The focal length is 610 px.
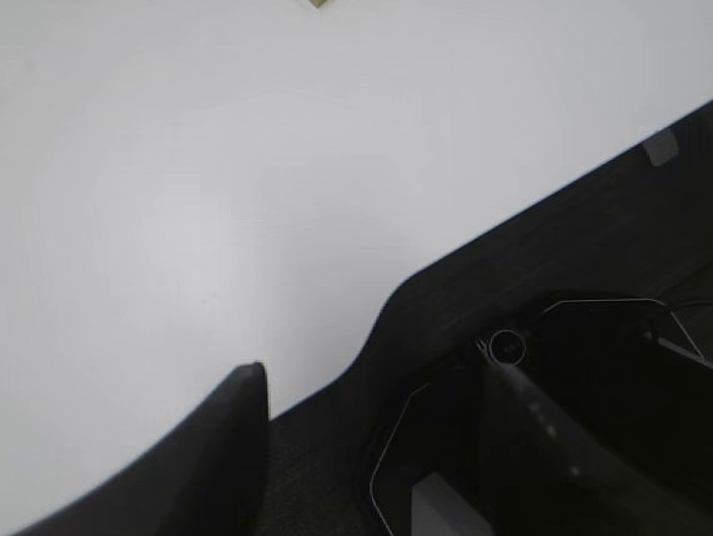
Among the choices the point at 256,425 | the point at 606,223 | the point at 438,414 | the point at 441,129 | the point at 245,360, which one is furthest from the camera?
the point at 606,223

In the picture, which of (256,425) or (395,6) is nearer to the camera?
(256,425)

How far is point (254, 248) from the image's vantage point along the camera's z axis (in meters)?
0.297

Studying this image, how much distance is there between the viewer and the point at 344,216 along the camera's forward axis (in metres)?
0.302

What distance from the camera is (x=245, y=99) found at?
311 millimetres

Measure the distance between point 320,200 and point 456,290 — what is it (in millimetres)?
768

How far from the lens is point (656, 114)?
1.049 feet

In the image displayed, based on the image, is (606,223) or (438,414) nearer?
(438,414)

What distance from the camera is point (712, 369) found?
61.9 cm

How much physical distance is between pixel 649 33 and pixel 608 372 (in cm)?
48.8

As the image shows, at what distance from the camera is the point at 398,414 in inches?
37.21

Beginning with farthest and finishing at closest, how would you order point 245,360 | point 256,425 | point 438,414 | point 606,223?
point 606,223 → point 438,414 → point 245,360 → point 256,425

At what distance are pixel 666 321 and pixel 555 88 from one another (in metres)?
0.723

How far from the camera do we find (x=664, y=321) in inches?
36.38

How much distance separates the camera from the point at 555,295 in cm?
103.9

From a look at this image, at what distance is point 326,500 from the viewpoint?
974 millimetres

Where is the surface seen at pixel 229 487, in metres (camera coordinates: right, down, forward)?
(-0.019, 0.033, 0.095)

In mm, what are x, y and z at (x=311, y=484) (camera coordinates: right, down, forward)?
(-70, 336, 977)

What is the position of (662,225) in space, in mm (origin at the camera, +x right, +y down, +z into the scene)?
(540, -75, 1087)

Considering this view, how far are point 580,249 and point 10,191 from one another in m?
0.951

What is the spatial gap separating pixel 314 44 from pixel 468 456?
2.204 feet

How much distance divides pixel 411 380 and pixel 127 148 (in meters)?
0.771

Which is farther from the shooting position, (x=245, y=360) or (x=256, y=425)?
(x=245, y=360)
